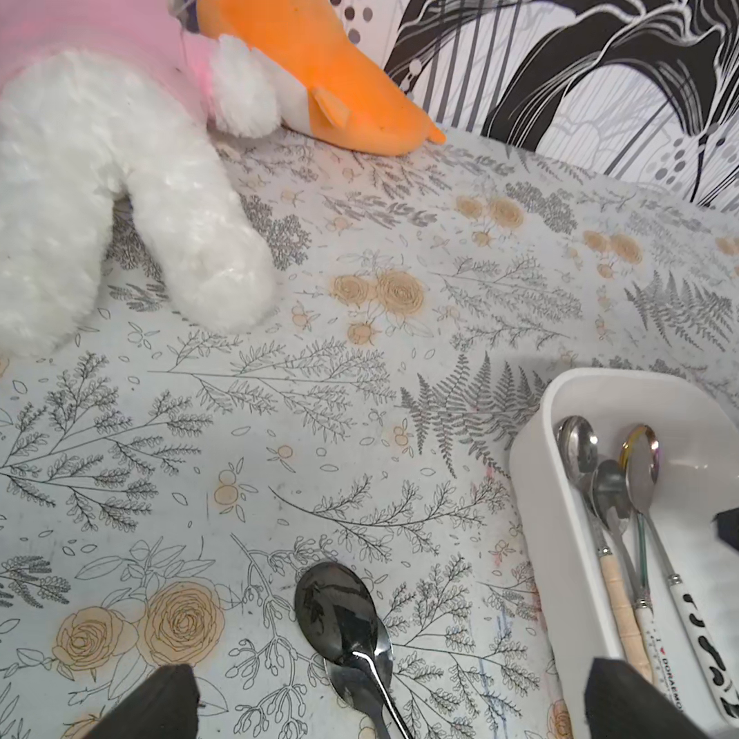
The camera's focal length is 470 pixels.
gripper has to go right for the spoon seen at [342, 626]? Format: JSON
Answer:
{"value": false}
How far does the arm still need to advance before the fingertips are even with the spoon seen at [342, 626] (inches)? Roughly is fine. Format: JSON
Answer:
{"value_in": 4}
